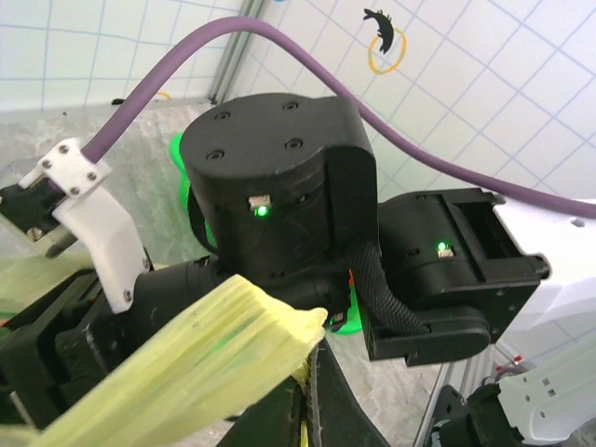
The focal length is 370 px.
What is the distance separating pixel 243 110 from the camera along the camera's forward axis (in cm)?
14.4

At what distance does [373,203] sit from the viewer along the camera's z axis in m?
0.135

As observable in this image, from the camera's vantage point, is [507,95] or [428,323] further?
[507,95]

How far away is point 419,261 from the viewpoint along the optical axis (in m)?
0.164

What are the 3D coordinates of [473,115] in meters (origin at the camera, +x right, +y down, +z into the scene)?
(0.305, -0.190, 0.626)

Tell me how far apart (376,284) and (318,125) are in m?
0.067

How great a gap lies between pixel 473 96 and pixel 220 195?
631 mm

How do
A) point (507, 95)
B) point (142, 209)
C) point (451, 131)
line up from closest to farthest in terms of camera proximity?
point (142, 209), point (507, 95), point (451, 131)

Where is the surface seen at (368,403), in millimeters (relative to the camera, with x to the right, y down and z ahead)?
(96, 239, 487)

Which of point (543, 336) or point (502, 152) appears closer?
point (502, 152)

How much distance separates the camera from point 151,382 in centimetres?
9.4

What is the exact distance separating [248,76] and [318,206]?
791 mm

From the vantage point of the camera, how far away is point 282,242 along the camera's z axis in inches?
5.24

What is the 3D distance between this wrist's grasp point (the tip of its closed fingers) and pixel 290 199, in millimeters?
48

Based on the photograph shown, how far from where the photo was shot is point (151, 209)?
0.532 m

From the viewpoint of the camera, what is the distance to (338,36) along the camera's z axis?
2.300 feet

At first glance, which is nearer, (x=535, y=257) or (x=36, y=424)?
(x=36, y=424)

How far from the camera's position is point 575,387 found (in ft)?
1.108

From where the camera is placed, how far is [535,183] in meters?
0.611

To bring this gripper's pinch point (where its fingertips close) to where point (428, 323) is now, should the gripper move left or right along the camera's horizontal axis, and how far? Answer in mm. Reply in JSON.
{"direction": "right", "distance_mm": 55}

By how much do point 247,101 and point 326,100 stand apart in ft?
0.107

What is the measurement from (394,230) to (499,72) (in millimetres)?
554

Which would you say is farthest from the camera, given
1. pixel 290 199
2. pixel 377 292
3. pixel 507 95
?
pixel 507 95

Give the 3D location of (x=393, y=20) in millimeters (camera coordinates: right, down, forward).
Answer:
(171, -362, 642)

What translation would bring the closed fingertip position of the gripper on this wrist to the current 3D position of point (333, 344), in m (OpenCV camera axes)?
(0.052, 0.139, 0.432)

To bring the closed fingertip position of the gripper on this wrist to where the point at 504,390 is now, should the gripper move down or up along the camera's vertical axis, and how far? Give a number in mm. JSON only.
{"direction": "down", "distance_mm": 152}

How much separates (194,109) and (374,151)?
0.389m
